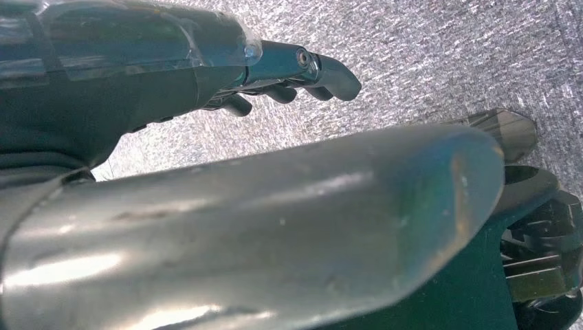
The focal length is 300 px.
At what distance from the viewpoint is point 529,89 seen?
0.426 m

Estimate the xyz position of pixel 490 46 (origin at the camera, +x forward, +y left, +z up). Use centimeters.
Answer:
(43.9, -29.6, 18.2)

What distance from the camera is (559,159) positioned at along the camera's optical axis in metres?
0.425

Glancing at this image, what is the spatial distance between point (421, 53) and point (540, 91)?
17.7 centimetres

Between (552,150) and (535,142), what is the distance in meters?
0.026

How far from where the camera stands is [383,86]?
1.755 feet

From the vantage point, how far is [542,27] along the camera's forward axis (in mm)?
405

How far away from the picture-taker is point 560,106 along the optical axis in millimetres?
412

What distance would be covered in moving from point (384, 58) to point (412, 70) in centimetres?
5.4

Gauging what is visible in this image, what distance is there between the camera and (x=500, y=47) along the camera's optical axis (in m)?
0.434

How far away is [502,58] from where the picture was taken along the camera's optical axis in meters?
0.434

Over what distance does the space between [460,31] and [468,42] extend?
0.021 m

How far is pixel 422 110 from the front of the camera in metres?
0.508

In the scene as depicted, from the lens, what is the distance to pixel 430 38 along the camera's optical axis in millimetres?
479

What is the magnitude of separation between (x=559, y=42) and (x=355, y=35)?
11.64 inches

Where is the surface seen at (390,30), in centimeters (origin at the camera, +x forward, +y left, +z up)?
(50.8, -16.9, 23.7)

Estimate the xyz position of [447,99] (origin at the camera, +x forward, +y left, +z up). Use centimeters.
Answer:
(48.4, -25.4, 11.3)

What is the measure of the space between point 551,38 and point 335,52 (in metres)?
0.323
